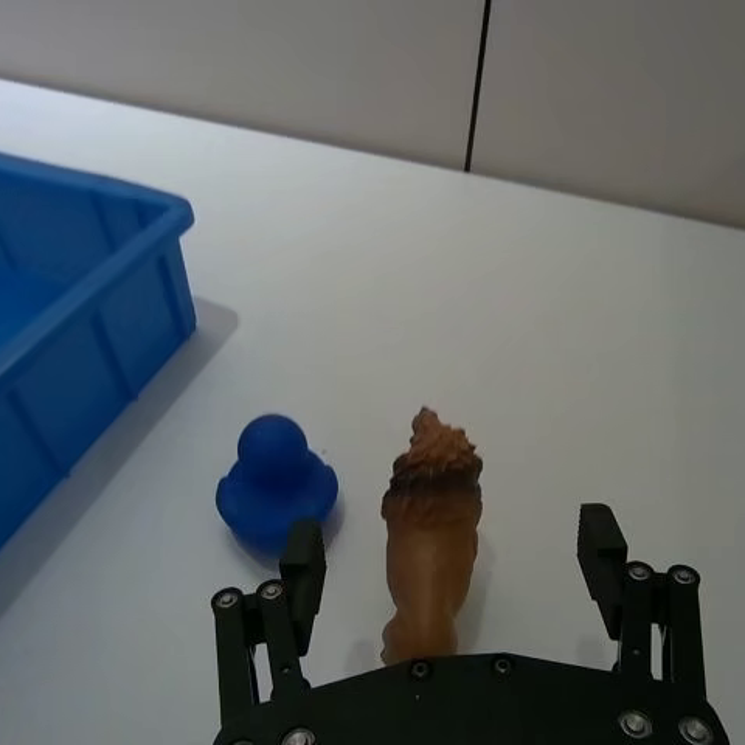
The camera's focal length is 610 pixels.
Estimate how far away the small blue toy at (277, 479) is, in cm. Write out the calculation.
Actual size ≈ 4.1 cm
Edge pixels: (224, 521), (311, 453)
Size in pixels = sqrt((311 - 224)^2 + (521 - 453)^2) = 110 px
Distance = focal length * actual size / size in pixels = 610 * 4.1 / 110 = 22.7 cm
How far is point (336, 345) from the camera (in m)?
0.332
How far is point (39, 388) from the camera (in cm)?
22.6
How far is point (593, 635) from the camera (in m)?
0.228
